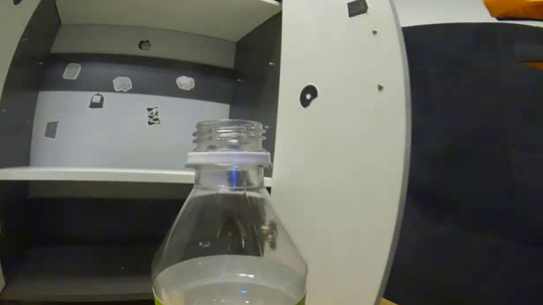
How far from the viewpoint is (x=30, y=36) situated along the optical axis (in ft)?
1.082

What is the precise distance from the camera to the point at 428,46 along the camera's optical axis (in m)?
1.066

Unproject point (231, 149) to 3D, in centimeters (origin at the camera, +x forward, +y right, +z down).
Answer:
(9.9, -1.4, -0.1)

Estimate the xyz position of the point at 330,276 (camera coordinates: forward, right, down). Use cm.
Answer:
(32.0, 8.0, 17.4)

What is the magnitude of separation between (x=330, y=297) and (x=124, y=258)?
372mm

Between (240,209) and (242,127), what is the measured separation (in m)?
0.033

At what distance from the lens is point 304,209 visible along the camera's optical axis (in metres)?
0.395

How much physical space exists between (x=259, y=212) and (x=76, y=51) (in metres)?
0.712

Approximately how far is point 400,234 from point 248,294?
100.2cm

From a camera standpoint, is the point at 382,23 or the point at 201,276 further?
the point at 382,23

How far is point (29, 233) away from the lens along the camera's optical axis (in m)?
0.411

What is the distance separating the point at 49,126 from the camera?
1.631 ft

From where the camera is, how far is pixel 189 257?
8.5cm

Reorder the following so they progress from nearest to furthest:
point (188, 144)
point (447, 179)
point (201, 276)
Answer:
1. point (201, 276)
2. point (188, 144)
3. point (447, 179)

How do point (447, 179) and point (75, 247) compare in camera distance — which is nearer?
point (75, 247)

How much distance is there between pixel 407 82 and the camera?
29.1 centimetres

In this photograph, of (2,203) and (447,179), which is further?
(447,179)

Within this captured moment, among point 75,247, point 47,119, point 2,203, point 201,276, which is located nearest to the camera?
point 201,276

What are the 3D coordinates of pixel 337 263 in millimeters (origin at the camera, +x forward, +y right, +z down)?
(317, 86, 151)

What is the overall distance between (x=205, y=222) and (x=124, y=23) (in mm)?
747

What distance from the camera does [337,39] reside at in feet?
1.259

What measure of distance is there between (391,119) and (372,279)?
0.663ft

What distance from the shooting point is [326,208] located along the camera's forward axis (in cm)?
35.9
